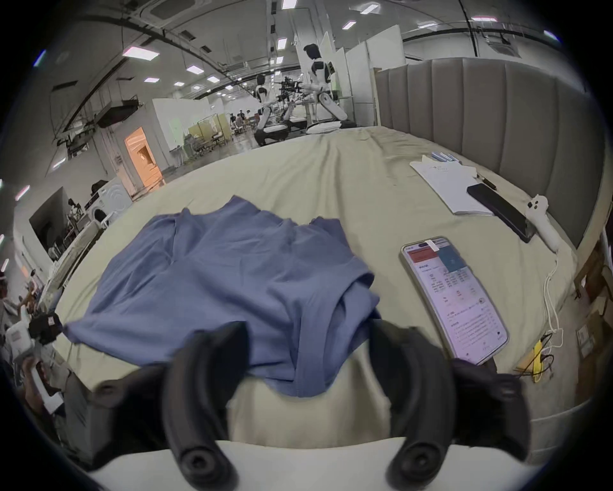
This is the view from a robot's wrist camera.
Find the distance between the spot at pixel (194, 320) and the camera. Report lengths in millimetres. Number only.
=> 189
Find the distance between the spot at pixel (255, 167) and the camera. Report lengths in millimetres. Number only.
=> 568
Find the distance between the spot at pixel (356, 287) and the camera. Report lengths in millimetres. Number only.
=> 163
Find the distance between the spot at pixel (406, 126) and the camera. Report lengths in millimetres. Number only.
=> 637
